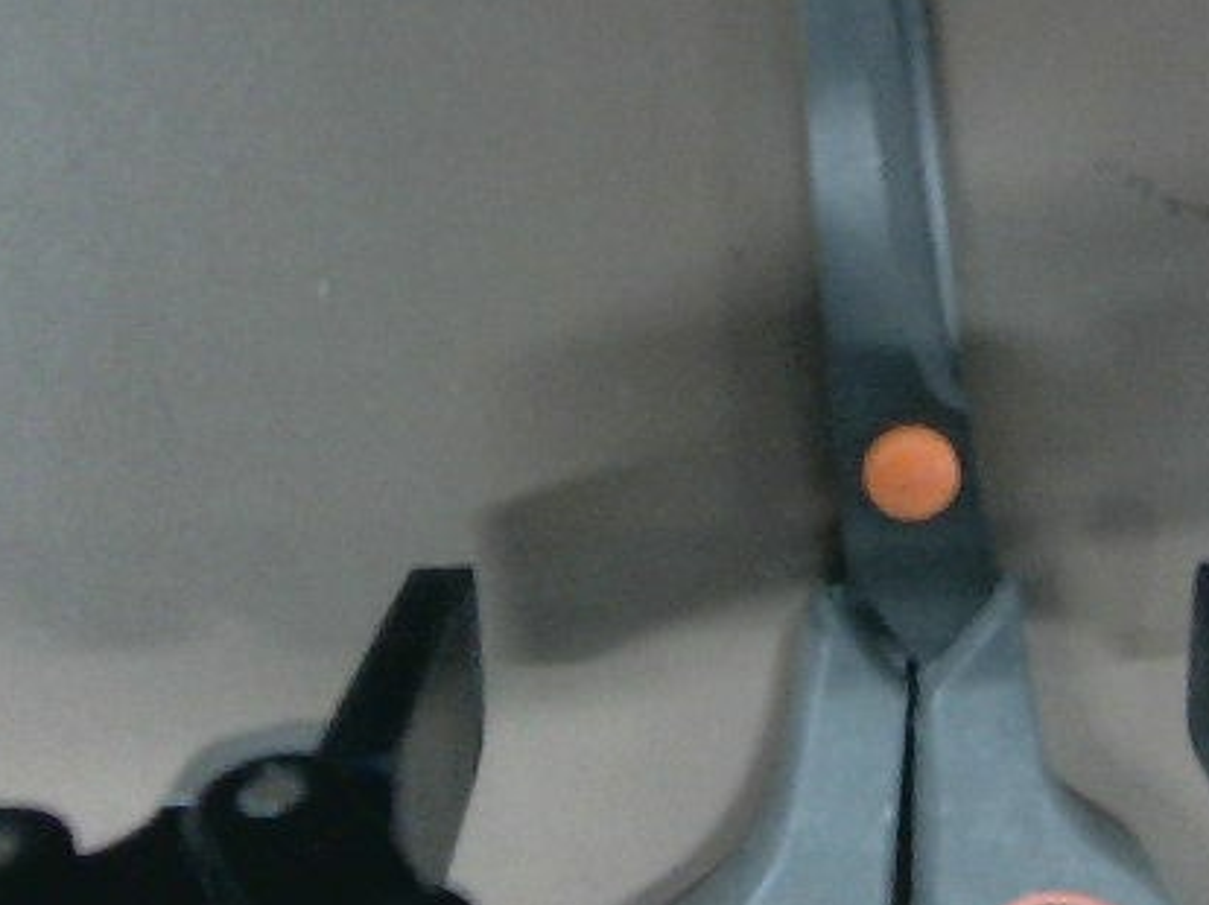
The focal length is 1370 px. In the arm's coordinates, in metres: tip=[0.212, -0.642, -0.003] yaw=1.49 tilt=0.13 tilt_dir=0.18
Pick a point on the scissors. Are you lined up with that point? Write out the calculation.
Scissors: pixel (892, 360)
Spot straight below the gripper: (838, 601)
Gap right in the image ≈ 0.005 m
Gap up in the image ≈ 0.033 m
Image right, in the arm's axes = (cos(yaw), sin(yaw)) = (cos(1.49), sin(1.49)) = (0.081, 0.997)
Image up, in the arm's axes = (-sin(yaw), cos(yaw)) = (-0.997, 0.081)
Move = gap right * image right + gap up * image up = 0.005 * (0.081, 0.997) + 0.033 * (-0.997, 0.081) = (-0.032, 0.008) m
Target = tip + move = (0.212, -0.642) + (-0.032, 0.008) = (0.180, -0.634) m
Length of the move = sqrt((-0.032)^2 + 0.008^2) = 0.033 m
Lined up (within 0.02 m)? 0.033 >= 0.02, so no
